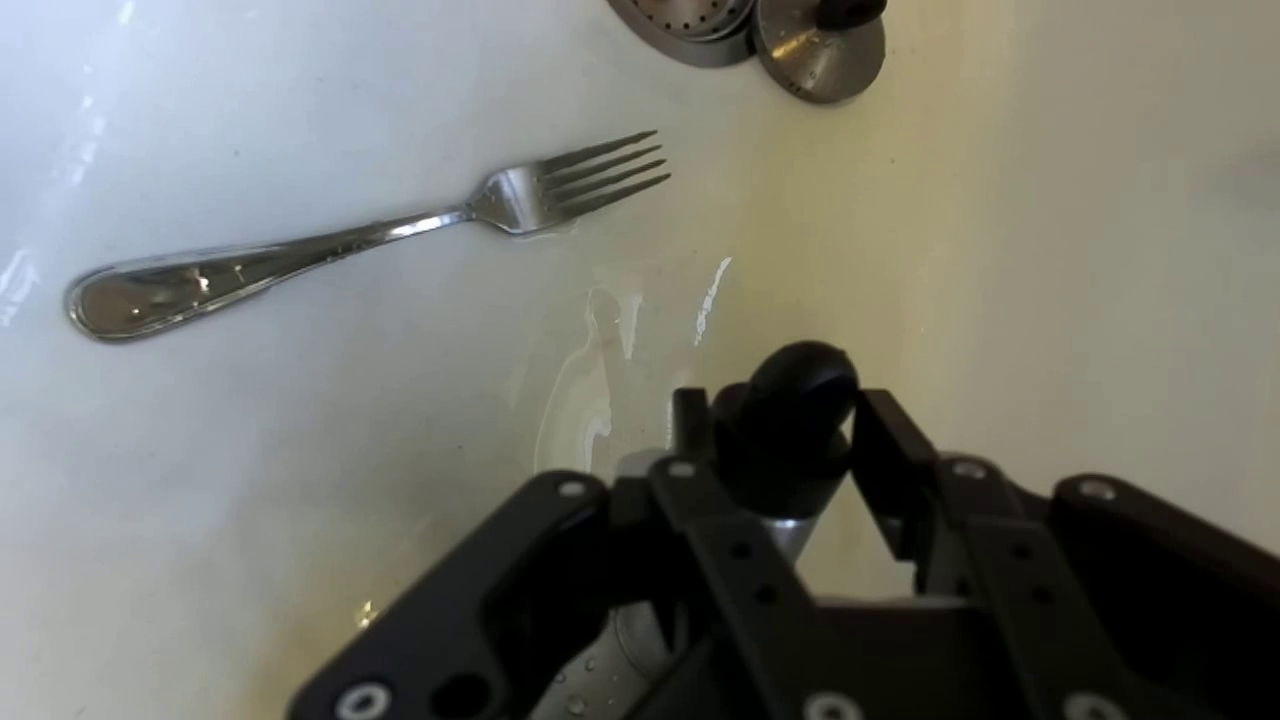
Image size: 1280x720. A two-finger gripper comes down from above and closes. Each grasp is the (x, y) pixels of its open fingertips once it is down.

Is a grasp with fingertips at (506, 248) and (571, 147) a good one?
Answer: No

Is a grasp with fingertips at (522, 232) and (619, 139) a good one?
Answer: No

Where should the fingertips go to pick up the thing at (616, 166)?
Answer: [[531, 117], [613, 248]]

